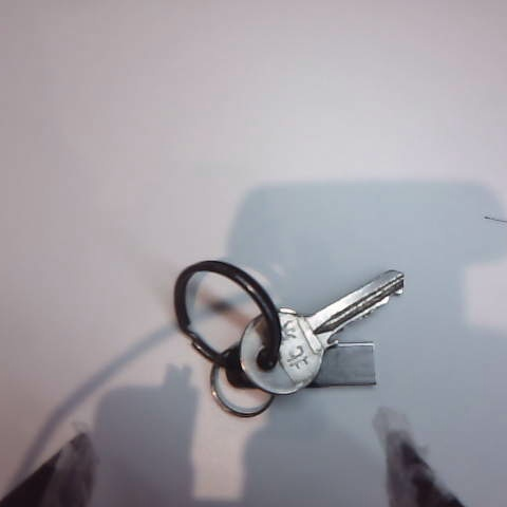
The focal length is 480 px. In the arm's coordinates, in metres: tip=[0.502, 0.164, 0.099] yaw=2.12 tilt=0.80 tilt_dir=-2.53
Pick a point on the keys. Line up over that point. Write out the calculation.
Keys: at (284, 340)
Going straight down, the gripper lands at: (265, 416)
Gap right in the picture ≈ 0.006 m
Gap up in the picture ≈ 0.022 m
Picture right, in the arm's axes = (cos(yaw), sin(yaw)) = (cos(2.12), sin(2.12)) = (-0.522, 0.853)
Picture up, in the arm's axes = (-sin(yaw), cos(yaw)) = (-0.853, -0.522)
Move = gap right × picture right + gap up × picture up = 0.006 × (-0.522, 0.853) + 0.022 × (-0.853, -0.522) = (-0.022, -0.006) m
New position = tip + move = (0.502, 0.164) + (-0.022, -0.006) = (0.480, 0.158) m
Distance to move = √((-0.022)² + (-0.006)²) = 0.023 m
Lined up before moving (within 0.02 m)? 0.023 ≥ 0.02, so no
